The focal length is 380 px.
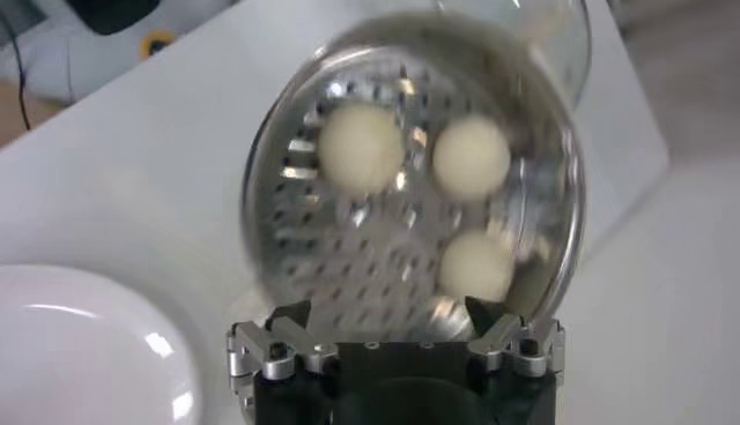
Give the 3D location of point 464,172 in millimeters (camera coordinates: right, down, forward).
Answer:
(85, -44, 355)

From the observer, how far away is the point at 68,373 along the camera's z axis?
0.40m

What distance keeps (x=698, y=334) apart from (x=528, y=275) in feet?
0.94

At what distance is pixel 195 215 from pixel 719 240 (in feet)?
2.36

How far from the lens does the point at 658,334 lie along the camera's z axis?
49.4 centimetres

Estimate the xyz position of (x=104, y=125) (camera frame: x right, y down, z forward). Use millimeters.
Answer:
(-283, -99, 397)

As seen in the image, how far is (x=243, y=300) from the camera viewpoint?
461 millimetres

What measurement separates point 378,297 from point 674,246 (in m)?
0.51

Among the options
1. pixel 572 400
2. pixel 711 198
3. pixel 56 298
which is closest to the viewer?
pixel 56 298

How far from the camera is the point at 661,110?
2.844 ft

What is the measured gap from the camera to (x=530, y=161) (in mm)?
383

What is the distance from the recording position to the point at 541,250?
37.0 centimetres

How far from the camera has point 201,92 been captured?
0.43m

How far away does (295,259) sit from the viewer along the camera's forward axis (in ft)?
1.08

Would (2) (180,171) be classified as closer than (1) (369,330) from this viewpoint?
No

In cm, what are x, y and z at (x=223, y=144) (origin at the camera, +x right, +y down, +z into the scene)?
(-17.2, -8.6, 43.9)

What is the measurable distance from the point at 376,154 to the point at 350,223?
2.94 inches

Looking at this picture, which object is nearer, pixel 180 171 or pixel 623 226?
pixel 180 171

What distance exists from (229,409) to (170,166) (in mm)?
299

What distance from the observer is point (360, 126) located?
29.7 cm

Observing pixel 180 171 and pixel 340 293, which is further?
pixel 180 171

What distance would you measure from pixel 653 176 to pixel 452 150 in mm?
551

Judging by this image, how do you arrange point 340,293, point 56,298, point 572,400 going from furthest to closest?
point 572,400
point 56,298
point 340,293
